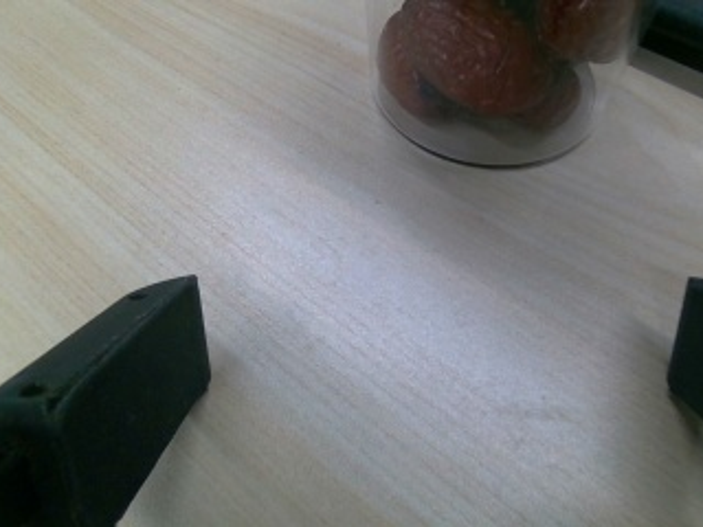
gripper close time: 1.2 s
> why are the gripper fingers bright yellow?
They aren't yellow, the gripper fingers are black.
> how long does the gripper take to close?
It takes 1.2 s to close.
> Give me the range from the camera to the surface at (673, 376). Give it in cm.
around 8.8 centimeters
> Tell me the distance from the camera to the table near (148, 165). Give it in cm.
around 12.7 centimeters
> does the jar near (495, 75) sit further than 4 centimeters away from the lens
yes
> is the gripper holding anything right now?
No, there's nothing between the fingers.
> What's the range from the camera to the surface at (168, 214)? Give it in cm.
around 11.9 centimeters
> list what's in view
A clear container of wrinkled reddish-brown fruit, a light wood-grain surface, two black gripper fingers and part of a dark object at the top right.
